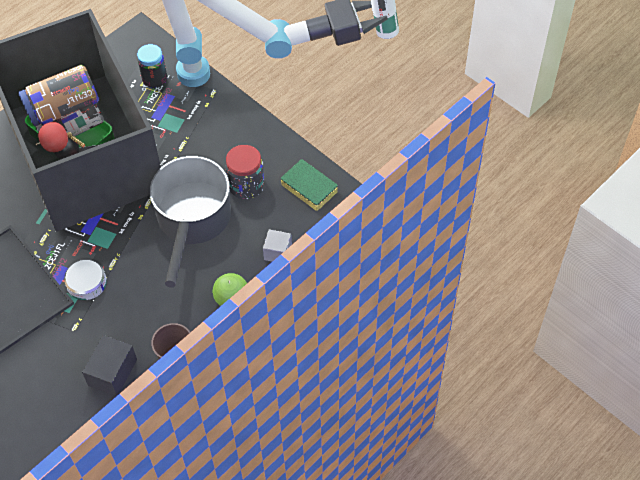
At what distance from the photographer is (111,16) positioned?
160.76 inches

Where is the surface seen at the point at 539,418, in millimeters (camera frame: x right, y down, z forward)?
(630, 512, 3231)

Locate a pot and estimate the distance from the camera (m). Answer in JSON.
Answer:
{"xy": [190, 204], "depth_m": 2.509}

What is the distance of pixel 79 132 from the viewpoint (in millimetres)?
2527

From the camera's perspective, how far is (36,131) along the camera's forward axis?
2572 mm

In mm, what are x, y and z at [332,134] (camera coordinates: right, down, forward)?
(42, -355, 3784)

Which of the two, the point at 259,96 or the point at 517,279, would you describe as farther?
the point at 259,96

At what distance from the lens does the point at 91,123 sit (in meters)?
2.521

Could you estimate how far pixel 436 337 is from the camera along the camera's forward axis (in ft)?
8.736

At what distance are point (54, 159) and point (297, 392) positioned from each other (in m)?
0.851

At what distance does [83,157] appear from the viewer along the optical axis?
232.3cm

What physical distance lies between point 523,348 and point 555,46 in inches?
38.34

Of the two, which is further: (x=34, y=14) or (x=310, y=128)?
(x=34, y=14)

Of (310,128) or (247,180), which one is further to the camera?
(310,128)

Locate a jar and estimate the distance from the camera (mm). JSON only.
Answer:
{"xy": [152, 66], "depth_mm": 2625}

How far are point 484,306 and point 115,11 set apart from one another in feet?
5.743

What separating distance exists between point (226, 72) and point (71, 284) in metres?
1.720

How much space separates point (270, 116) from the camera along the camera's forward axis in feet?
8.672

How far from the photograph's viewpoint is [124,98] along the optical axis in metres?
2.524
